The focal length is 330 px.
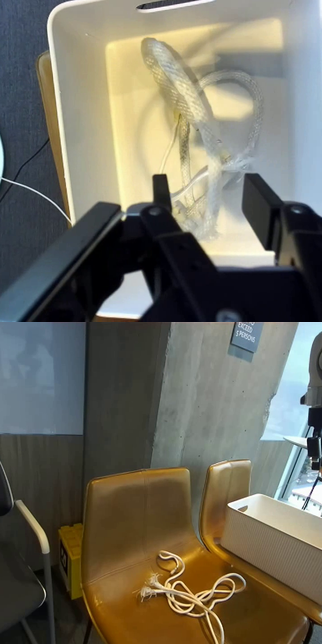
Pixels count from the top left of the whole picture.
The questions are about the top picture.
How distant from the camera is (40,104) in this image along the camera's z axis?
4.213 ft

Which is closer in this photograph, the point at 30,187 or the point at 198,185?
the point at 198,185

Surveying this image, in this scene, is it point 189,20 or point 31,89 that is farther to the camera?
point 31,89

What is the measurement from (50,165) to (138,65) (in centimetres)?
90.0

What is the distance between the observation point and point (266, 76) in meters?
0.491

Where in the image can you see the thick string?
(179, 87)

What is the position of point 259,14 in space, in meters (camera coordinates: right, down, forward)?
(0.139, -0.207, 0.468)

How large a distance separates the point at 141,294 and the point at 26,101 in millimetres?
1074

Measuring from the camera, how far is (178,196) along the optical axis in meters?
0.523

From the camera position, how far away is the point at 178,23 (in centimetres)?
47.5

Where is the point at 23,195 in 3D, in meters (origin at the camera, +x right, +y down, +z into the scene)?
(-0.562, 0.141, 1.320)

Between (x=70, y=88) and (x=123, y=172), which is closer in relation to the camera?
(x=70, y=88)

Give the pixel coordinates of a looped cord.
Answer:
(258, 108)

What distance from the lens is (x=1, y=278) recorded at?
1.365 meters

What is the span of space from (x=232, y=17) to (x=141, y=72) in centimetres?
15.5

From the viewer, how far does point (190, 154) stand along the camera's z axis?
1.699 feet

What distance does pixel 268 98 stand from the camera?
19.45 inches

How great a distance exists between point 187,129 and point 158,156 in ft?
0.206

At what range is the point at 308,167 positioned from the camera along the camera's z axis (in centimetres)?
40.6
